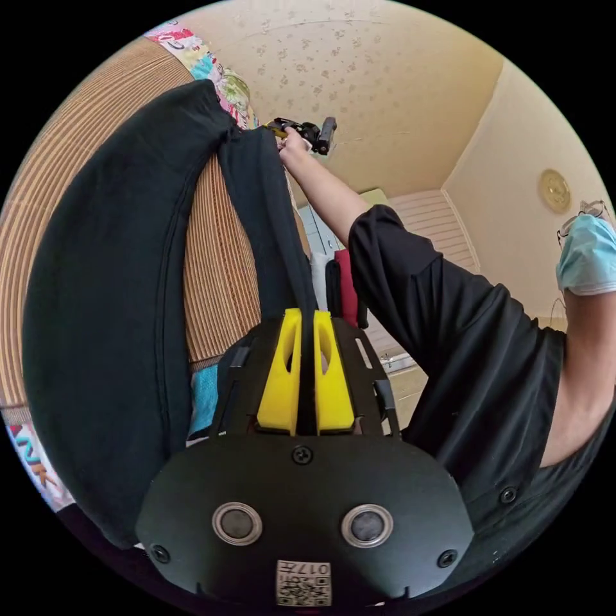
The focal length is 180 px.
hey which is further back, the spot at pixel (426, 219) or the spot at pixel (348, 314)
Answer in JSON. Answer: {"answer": "spot at pixel (426, 219)"}
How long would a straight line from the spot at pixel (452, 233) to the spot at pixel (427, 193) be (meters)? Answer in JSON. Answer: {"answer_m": 0.83}
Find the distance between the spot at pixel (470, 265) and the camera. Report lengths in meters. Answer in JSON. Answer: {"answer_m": 2.28}
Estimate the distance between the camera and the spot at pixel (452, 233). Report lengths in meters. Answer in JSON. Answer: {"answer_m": 2.32}
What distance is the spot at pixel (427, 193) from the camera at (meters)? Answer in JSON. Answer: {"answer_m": 2.35}
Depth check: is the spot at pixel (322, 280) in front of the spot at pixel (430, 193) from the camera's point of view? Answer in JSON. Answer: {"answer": true}
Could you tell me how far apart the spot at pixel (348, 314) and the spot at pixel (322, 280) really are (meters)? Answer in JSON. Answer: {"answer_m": 0.19}
